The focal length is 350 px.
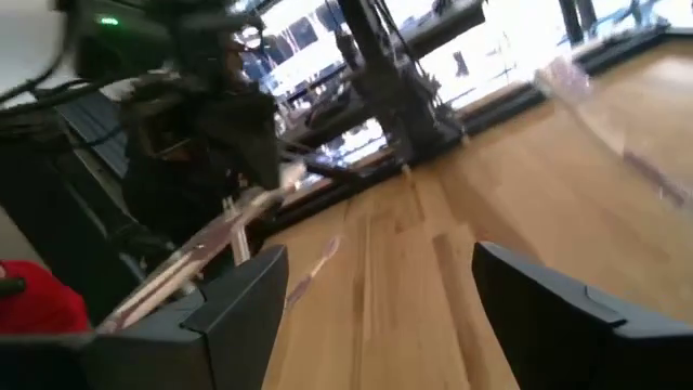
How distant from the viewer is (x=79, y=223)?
220.8 centimetres

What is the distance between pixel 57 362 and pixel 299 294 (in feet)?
1.420

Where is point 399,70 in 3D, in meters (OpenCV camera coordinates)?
(0.069, -0.186, 0.529)

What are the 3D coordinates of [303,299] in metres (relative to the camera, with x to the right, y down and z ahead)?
(-0.063, 0.132, 0.437)

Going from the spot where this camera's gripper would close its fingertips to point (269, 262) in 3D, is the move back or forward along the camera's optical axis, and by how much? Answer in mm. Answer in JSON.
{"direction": "back", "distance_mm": 22}

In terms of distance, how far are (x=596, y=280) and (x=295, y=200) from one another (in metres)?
0.533

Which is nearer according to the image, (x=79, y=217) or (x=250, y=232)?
(x=250, y=232)

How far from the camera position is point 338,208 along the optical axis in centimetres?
62.1

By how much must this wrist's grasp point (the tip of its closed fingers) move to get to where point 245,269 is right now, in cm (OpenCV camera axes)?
(-3.7, 0.0, -2.6)

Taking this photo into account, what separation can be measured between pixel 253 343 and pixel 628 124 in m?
0.468

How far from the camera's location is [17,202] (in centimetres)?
213.4

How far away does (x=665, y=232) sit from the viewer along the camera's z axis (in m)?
0.258

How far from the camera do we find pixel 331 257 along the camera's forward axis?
489mm

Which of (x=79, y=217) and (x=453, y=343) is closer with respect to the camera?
(x=453, y=343)

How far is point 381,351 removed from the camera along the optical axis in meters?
0.304

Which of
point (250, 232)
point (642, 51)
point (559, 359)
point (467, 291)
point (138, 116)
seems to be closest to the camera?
point (559, 359)

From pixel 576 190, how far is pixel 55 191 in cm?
275.4

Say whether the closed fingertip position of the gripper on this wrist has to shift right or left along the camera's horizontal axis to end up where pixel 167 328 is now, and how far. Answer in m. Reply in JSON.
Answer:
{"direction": "left", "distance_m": 0.041}

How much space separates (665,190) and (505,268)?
30.3cm

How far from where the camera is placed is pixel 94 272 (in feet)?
7.451

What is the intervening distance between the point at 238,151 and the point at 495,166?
0.338 m

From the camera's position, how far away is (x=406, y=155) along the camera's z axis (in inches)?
23.55

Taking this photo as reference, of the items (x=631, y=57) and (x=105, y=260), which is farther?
(x=105, y=260)

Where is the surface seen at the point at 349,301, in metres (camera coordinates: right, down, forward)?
(-0.005, 0.119, 0.386)

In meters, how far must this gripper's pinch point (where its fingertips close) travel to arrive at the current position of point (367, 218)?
0.422

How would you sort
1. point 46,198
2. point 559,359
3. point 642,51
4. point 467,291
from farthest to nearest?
point 46,198 → point 642,51 → point 467,291 → point 559,359

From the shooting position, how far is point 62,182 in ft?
7.037
